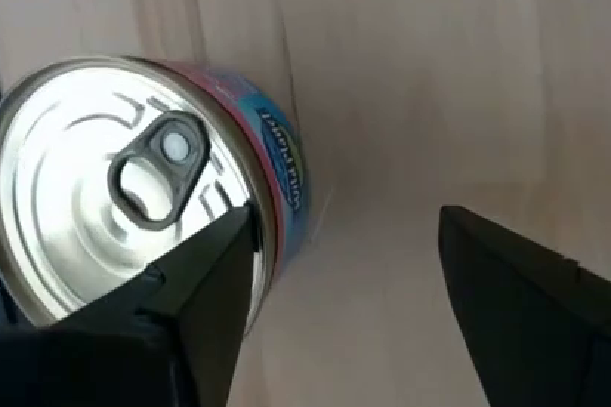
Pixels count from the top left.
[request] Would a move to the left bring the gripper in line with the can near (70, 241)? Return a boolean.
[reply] true
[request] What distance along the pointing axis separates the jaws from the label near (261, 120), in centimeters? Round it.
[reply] approx. 2 cm
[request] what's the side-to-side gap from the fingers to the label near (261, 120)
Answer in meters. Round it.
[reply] 0.02 m left
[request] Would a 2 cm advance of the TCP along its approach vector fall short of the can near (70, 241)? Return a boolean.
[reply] false
